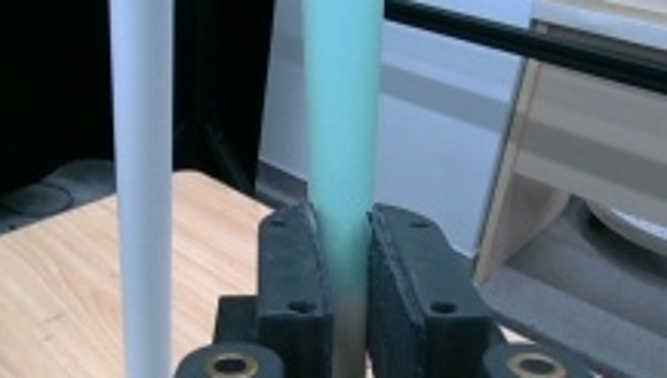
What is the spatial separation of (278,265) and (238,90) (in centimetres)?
174.3

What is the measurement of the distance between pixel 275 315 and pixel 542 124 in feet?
5.100

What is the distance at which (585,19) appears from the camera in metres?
1.360

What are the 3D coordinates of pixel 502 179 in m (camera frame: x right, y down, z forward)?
(0.399, -0.020, 1.631)

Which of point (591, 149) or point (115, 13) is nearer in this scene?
point (115, 13)

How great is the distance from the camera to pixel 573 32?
1393mm

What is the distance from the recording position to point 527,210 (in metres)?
1.848

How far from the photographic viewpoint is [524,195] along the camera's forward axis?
1.776m

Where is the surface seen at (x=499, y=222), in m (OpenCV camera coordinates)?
(0.409, 0.086, 1.697)

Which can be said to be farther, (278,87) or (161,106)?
(278,87)

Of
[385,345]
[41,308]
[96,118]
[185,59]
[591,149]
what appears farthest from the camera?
[96,118]

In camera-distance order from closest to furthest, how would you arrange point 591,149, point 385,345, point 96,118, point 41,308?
point 385,345 < point 41,308 < point 591,149 < point 96,118

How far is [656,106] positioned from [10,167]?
1508 millimetres

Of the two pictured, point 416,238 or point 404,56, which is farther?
point 404,56

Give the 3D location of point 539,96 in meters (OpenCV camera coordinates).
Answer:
(0.454, -0.203, 1.531)

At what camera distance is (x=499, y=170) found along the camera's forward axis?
5.311 ft

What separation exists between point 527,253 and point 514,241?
9.1 cm

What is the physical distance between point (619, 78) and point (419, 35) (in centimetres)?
64.4

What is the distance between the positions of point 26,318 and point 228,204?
0.272 m

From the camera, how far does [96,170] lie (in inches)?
78.63

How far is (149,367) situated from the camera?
256 mm

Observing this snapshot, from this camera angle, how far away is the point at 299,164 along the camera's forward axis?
1984mm

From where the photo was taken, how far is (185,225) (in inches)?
27.76
